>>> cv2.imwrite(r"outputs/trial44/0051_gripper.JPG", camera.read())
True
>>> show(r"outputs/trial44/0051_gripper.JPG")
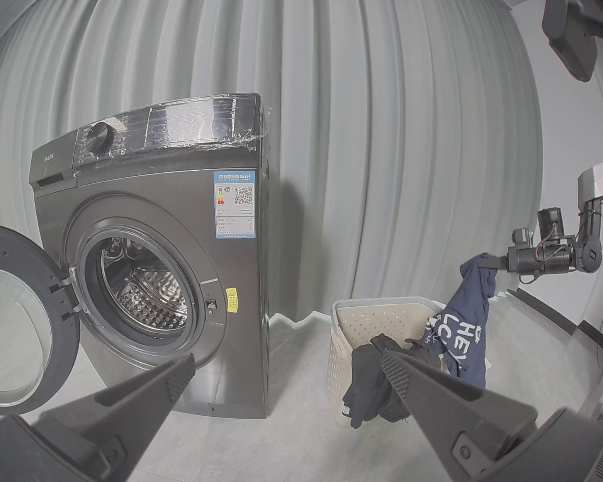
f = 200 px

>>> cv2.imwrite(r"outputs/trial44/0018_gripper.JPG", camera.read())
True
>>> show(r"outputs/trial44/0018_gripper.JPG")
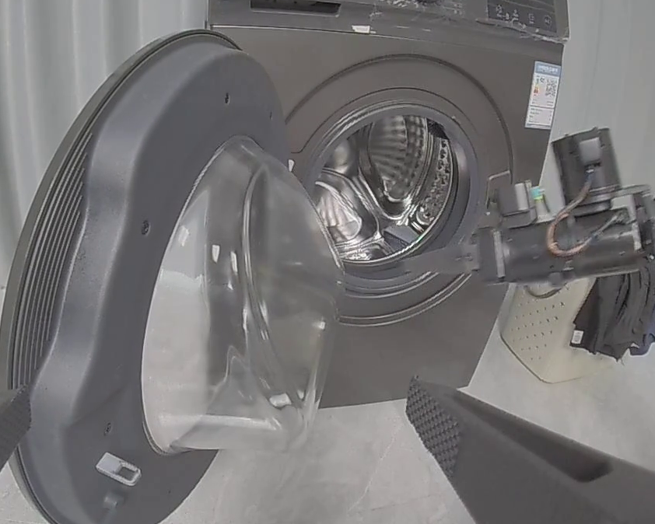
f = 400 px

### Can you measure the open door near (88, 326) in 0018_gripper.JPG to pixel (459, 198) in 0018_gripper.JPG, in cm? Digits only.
66.5

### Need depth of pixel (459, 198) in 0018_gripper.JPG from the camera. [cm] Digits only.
72.5

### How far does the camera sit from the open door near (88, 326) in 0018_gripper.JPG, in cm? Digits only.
17.9

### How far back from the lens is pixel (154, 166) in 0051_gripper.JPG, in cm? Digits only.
27.4

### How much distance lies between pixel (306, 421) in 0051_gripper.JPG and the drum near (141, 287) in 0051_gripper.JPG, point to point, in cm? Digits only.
74.8

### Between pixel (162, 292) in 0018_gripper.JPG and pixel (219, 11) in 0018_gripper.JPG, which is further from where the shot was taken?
pixel (219, 11) in 0018_gripper.JPG

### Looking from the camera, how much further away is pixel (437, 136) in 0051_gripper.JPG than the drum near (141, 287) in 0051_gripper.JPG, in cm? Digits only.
27.4

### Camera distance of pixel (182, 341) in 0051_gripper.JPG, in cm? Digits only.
37.7

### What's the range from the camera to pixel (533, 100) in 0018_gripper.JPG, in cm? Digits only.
64.7

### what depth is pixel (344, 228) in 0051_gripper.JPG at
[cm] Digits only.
94.1

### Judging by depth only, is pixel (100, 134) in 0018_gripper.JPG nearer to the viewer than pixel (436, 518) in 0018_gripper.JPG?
yes

